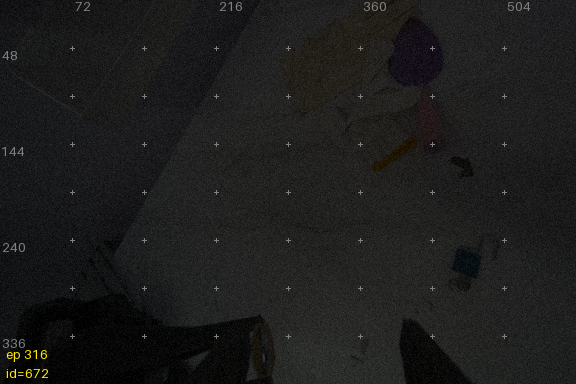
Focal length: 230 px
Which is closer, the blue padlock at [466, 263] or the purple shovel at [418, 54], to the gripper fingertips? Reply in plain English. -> From the fingertips, the nearer of the blue padlock at [466, 263] and the purple shovel at [418, 54] is the blue padlock.
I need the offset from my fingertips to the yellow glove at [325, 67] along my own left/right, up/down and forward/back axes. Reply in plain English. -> The arm brings its fingertips to the yellow glove at [325, 67] by translating the gripper 0.4 inches right, 3.9 inches up and 16.0 inches forward.
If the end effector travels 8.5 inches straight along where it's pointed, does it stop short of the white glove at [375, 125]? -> Yes.
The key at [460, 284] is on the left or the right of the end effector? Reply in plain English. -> To grasp the key at [460, 284], the jaws have to slide right.
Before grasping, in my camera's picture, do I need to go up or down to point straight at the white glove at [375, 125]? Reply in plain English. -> Aiming the end effector at the white glove at [375, 125] requires, in the camera image, a move up.
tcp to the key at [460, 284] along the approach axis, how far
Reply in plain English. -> For the fingertips to be even with the key at [460, 284], the arm must advance 5.2 inches.
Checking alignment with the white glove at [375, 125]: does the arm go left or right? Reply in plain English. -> Compared with the jaws, the white glove at [375, 125] is off to the right.
